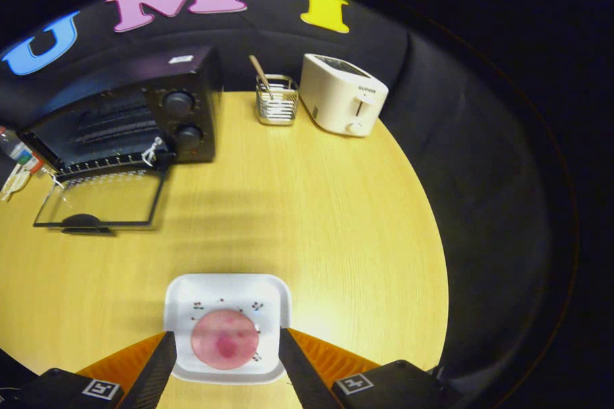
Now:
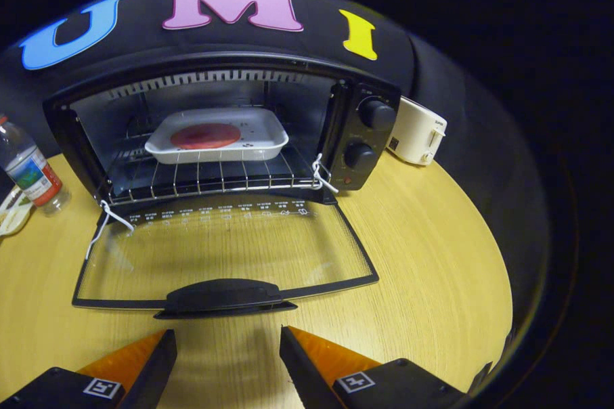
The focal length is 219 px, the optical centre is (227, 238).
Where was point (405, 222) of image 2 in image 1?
[260, 185]
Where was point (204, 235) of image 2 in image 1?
[104, 191]
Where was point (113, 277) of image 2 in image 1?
[61, 214]
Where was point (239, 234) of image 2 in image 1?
[118, 190]
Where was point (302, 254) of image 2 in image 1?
[142, 203]
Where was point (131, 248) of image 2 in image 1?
[71, 197]
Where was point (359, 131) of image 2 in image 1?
[175, 121]
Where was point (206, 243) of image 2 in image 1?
[102, 195]
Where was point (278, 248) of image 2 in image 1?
[132, 199]
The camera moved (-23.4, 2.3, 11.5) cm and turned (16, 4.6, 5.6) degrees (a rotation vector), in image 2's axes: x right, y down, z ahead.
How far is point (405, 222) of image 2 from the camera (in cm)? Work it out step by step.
Same point in image 1: (260, 185)
Lens distortion: too large to triangulate
Depth by eye ≈ 23.3 cm
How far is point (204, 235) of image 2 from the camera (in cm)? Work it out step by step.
Same point in image 1: (104, 191)
Lens distortion: too large to triangulate
Depth by eye ≈ 21.8 cm
